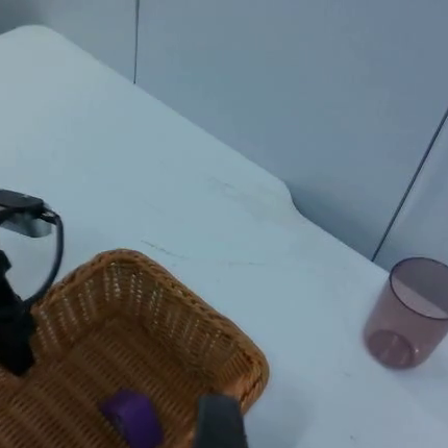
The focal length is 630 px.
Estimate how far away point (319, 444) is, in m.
0.569
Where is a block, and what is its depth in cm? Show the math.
Location: (133, 419)
Endpoints: (116, 393), (158, 446)
Apparent size = √((158 - 116)² + (446 - 393)²) = 68 px
True size ≈ 5.8 cm
Depth = focal length · true size / apparent size = 630 · 5.8 / 68 = 53.7 cm
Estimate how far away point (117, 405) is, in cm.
54.8
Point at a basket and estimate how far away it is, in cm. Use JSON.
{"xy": [232, 359], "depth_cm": 56.8}
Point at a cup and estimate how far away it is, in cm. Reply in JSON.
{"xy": [417, 313], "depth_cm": 55.6}
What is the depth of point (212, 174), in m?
0.798
